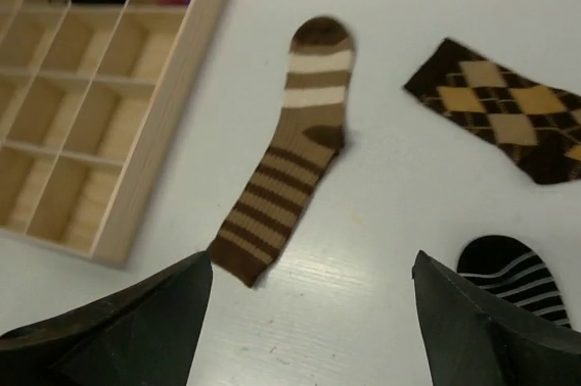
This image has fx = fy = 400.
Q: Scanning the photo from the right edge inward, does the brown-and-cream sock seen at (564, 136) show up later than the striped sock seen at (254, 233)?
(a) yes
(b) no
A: (b)
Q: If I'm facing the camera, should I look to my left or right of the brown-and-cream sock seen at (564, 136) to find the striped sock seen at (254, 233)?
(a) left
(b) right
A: (b)
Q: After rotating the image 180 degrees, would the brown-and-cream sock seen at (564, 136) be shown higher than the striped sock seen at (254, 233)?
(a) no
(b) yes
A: (a)
